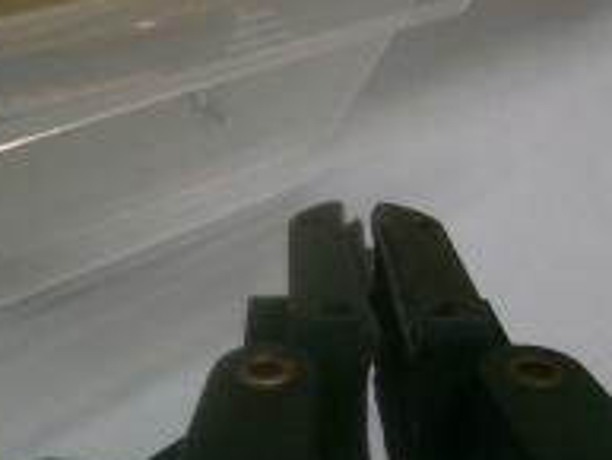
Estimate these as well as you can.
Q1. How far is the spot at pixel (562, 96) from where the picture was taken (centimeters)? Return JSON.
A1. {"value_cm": 28}

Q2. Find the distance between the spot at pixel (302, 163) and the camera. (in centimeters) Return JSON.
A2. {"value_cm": 23}

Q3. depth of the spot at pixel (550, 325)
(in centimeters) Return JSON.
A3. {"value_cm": 23}

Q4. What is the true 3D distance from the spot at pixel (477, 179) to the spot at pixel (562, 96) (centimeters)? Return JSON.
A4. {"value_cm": 7}

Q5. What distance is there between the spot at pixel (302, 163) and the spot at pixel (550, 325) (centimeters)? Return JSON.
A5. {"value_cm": 10}

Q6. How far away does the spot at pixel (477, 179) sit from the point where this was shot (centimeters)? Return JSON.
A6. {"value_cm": 25}

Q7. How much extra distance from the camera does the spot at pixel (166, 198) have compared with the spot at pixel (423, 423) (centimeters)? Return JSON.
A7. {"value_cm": 13}

